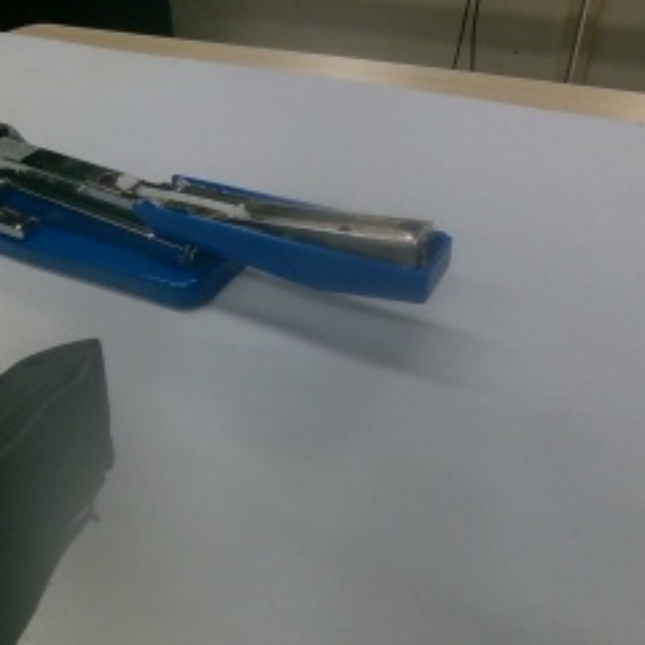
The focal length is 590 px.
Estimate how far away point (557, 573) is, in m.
0.14
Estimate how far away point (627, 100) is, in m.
0.39
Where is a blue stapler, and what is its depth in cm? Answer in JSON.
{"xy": [159, 240], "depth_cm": 21.8}
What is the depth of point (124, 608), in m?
0.14
